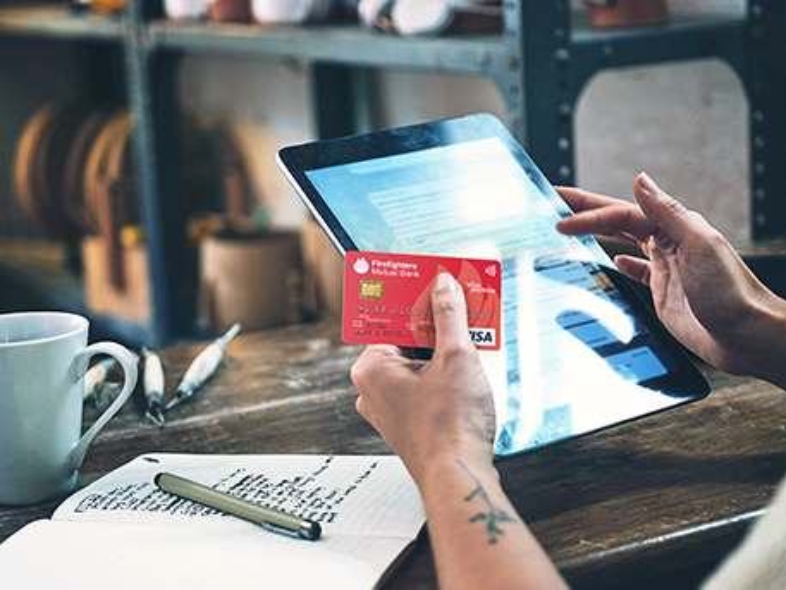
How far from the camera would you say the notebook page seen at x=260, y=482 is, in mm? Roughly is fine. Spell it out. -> eight hundred ninety-one millimetres
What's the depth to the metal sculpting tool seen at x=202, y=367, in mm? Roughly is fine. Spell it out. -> one thousand eighty millimetres
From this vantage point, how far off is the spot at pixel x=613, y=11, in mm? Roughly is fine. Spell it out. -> one thousand four hundred fifteen millimetres
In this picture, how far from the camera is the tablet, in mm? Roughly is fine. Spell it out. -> nine hundred fifty-eight millimetres
